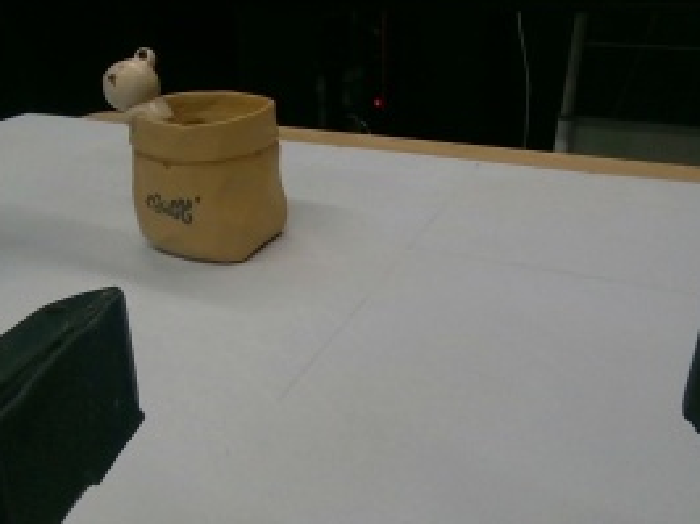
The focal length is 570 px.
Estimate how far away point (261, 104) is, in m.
0.31
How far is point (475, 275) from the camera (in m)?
0.29
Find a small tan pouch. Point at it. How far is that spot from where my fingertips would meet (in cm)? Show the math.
Where the fingertips would meet: at (407, 325), depth ≈ 11.2 cm
Small tan pouch: at (209, 193), depth ≈ 28.8 cm
Ahead = object depth - fingertip depth = 28.8 - 11.2 = 17.6 cm
Right of the fingertips ≈ -8.6 cm
Down from the fingertips ≈ -5.6 cm
Total distance = √(ahead² + right² + down²) = √(17.6² + (-8.6)² + (-5.6)²) = 20.4 cm
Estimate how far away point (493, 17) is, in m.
1.61
